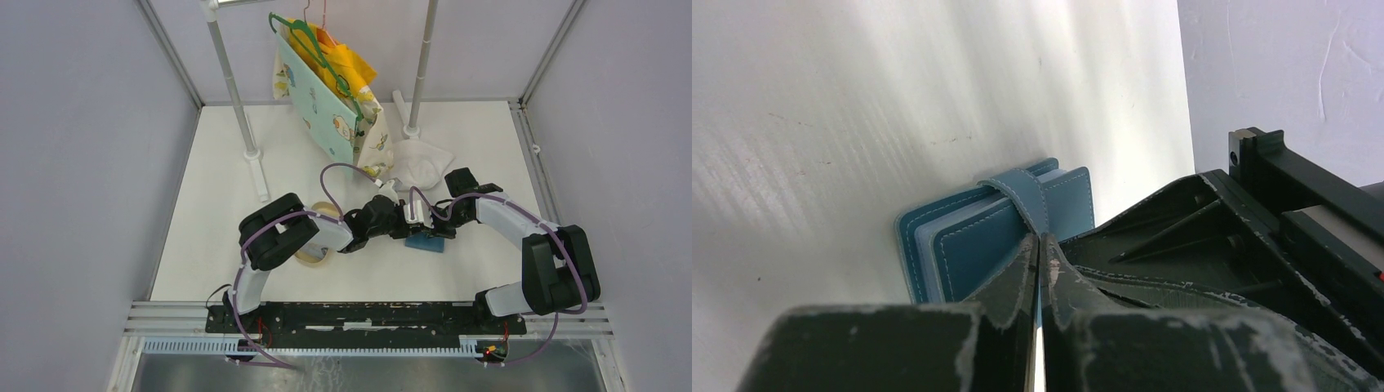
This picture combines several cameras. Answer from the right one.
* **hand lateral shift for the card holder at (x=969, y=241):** left by 25 millimetres
